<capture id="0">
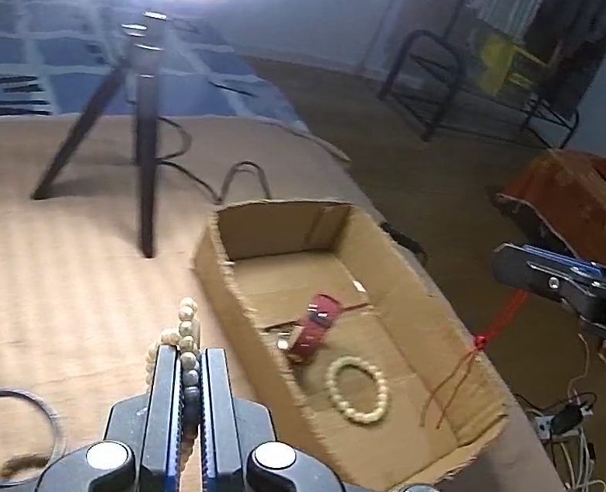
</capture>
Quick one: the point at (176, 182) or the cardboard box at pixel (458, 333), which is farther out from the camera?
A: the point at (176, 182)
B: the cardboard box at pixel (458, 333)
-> A
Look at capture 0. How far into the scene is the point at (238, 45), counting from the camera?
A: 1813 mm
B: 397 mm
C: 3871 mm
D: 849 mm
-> A
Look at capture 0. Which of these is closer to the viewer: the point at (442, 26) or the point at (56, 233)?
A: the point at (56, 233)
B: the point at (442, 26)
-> A
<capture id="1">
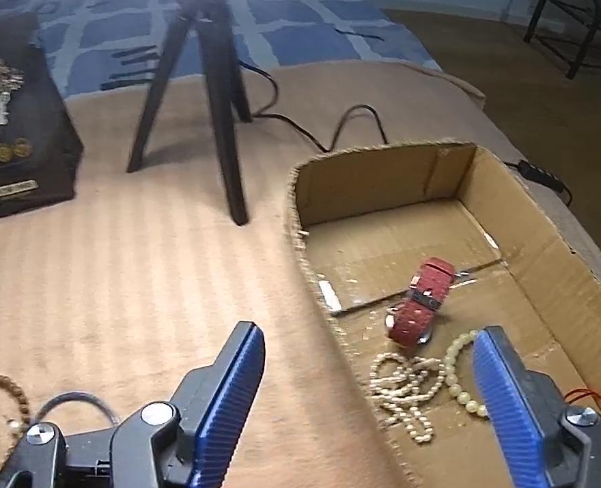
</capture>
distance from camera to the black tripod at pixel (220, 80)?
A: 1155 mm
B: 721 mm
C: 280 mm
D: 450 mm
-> C
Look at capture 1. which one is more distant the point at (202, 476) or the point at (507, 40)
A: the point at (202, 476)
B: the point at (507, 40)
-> B
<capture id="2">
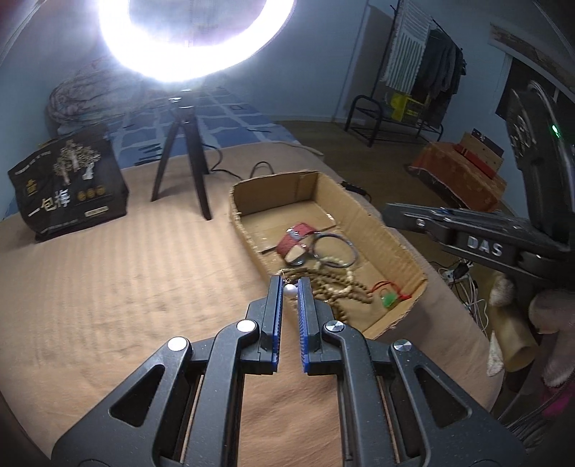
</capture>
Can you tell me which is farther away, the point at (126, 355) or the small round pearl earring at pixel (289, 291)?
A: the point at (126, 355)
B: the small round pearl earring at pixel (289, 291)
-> A
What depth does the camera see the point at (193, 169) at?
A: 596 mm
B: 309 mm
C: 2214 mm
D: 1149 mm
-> B
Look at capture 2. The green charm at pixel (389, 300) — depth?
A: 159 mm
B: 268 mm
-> B
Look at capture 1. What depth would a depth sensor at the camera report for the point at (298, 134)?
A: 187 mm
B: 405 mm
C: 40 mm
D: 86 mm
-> B
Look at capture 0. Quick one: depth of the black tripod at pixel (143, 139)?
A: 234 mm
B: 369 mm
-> B
